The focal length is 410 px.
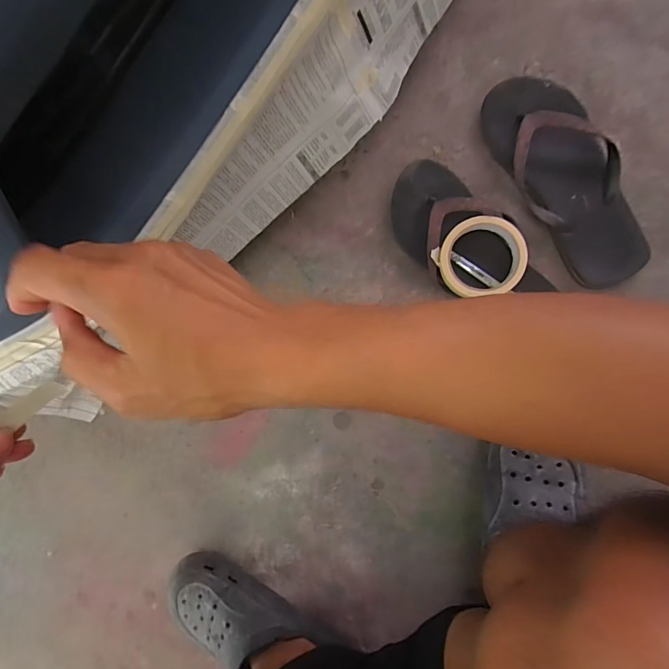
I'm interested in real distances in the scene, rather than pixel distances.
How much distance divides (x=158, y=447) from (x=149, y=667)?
13.67 inches

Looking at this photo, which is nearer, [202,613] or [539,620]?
[539,620]

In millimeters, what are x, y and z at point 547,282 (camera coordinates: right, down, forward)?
(257, -62, 502)

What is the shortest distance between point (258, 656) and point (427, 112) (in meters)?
0.734

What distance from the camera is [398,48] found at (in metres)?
0.483

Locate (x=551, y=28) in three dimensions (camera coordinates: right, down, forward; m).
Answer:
(0.265, -0.372, 0.517)

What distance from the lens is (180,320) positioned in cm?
17.9

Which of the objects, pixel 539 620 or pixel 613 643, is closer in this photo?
pixel 613 643

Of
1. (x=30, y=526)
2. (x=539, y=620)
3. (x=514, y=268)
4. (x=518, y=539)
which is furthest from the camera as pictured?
(x=30, y=526)

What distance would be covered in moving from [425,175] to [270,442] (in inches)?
16.32

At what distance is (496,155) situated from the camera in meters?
0.527

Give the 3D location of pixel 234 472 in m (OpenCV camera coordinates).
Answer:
(-0.146, 0.203, 0.601)

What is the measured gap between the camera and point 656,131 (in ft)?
1.616

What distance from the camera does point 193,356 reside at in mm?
183

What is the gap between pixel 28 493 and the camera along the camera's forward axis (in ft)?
2.167

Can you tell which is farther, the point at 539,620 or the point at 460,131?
the point at 460,131

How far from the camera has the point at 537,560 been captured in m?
0.239

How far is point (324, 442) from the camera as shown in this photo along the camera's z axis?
573mm

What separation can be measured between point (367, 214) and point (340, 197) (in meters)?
0.043

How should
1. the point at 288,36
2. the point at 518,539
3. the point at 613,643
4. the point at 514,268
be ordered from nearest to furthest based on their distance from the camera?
the point at 613,643 → the point at 518,539 → the point at 288,36 → the point at 514,268

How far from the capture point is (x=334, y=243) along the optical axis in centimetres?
56.7

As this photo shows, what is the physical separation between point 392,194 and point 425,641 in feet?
1.658

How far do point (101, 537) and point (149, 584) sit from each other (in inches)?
4.14
